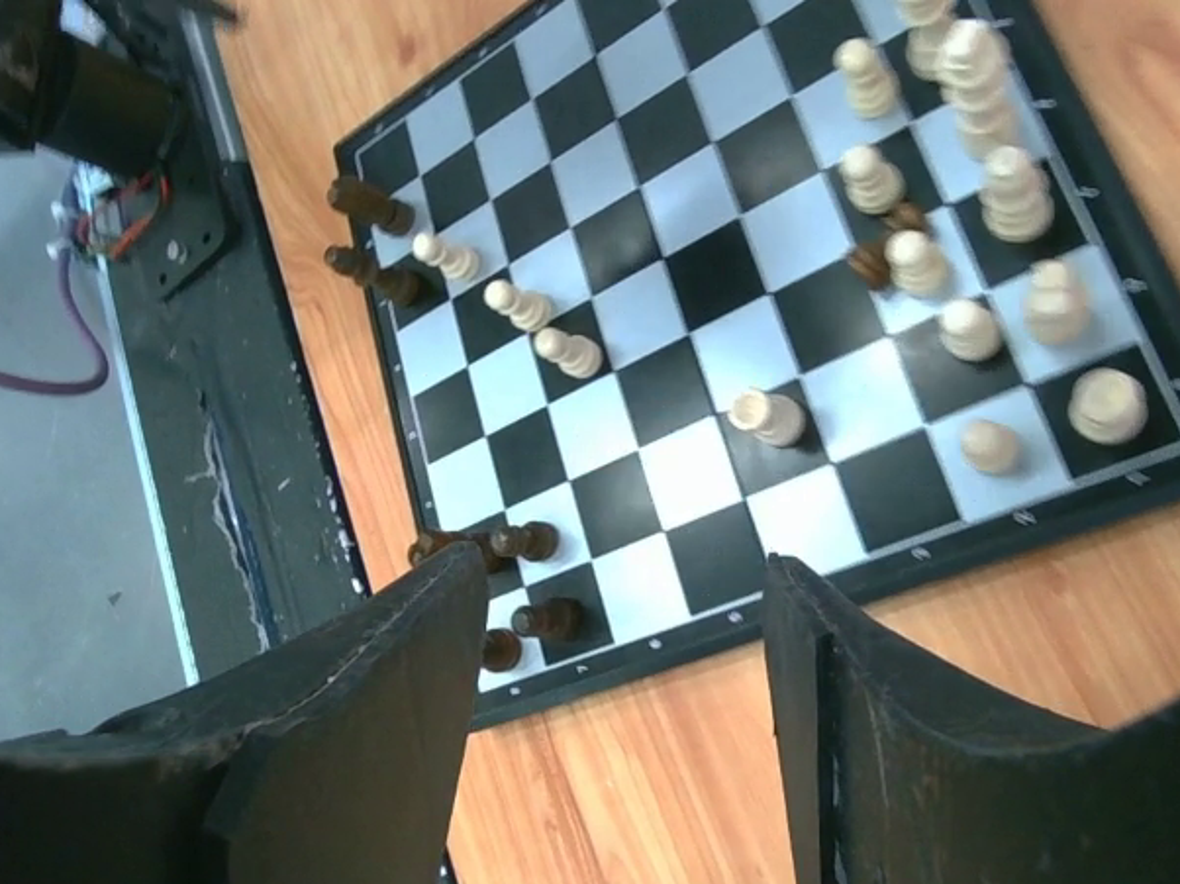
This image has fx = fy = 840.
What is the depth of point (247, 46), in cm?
46.7
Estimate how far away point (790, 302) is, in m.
0.29
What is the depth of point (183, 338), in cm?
46.2
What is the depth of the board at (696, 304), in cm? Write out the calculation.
Physical span ≈ 28.3 cm
Endpoints: (392, 405), (1117, 167)
Span in the image = √((1117 − 392)² + (405 − 167)²) = 763 px
Depth = focal length × physical span ÷ span in the image = 840 × 28.3 ÷ 763 = 31.2 cm
